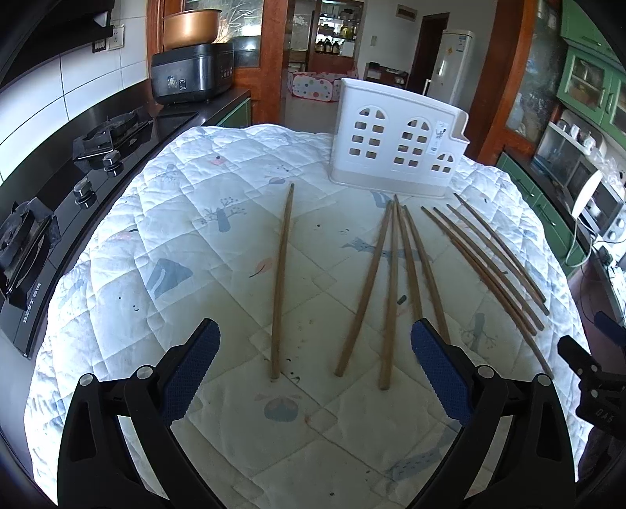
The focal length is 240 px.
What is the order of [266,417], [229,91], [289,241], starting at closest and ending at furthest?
1. [266,417]
2. [289,241]
3. [229,91]

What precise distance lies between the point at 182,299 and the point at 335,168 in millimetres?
250

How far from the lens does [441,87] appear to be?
1477mm

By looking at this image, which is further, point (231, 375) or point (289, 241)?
point (289, 241)

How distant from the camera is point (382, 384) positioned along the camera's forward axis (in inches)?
6.38

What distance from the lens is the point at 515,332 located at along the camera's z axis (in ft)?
0.643

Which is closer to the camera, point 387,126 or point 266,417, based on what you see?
point 266,417

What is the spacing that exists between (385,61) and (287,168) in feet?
14.128

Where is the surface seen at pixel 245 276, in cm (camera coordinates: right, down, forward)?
(-6.4, 2.1, 21.5)

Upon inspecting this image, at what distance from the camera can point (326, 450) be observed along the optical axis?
127 millimetres

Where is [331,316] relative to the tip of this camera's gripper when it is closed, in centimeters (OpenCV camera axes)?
(1.4, 1.9, 6.9)

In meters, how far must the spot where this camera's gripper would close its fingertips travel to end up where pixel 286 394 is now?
0.073

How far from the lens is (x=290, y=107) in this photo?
9.554 ft

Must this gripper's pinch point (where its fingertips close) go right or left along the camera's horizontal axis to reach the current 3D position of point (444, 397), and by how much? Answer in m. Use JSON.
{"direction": "right", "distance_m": 0.047}

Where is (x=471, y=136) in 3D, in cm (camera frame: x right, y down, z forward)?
(92.0, -69.0, 108.7)

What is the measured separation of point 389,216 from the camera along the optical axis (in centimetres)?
29.4

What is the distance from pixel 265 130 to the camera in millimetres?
423

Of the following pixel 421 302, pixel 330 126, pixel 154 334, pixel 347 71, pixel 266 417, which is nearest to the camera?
pixel 266 417

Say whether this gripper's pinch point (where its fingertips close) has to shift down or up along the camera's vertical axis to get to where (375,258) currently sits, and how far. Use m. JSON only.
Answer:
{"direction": "up", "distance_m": 0.029}

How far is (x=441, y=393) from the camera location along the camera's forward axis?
0.229 ft

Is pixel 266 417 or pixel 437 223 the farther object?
pixel 437 223

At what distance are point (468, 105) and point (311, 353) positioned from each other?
212.3 cm

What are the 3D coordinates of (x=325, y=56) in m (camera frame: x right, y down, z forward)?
(0.189, -3.678, 3.402)

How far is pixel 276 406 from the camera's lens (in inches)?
5.71

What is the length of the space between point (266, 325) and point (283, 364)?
0.036 m

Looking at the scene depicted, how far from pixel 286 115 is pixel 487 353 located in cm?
313.5

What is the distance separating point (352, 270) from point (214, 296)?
0.431 feet
